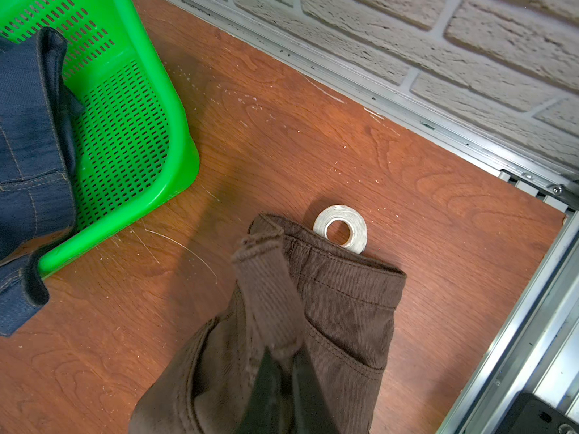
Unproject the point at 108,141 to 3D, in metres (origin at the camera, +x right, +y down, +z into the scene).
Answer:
(-0.234, -0.092, 0.316)

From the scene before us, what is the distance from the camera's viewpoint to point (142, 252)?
1.019 feet

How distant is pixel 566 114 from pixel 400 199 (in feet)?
0.49

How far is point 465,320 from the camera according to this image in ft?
0.81

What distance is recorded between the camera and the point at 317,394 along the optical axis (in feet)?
0.22

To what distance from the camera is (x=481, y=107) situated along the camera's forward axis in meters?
0.26

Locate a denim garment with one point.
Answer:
(0, 150)

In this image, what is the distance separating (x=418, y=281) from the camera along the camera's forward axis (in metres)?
0.26

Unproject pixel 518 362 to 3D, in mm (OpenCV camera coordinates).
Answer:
(226, 134, 240)

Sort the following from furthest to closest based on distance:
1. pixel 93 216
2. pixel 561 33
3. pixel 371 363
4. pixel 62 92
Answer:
pixel 93 216 > pixel 62 92 > pixel 371 363 > pixel 561 33

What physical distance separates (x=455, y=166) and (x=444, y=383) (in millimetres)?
208

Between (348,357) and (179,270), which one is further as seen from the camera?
(179,270)

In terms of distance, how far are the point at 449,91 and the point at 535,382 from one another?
0.28 meters

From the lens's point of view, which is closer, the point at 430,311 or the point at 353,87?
the point at 430,311

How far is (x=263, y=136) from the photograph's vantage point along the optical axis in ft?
0.94

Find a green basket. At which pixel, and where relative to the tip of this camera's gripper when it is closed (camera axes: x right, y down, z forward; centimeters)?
(132, 123), offset (-20.2, -16.1, 21.5)

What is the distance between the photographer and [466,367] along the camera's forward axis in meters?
0.25

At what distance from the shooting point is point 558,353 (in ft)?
0.77

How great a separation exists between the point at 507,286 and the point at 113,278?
45.4cm
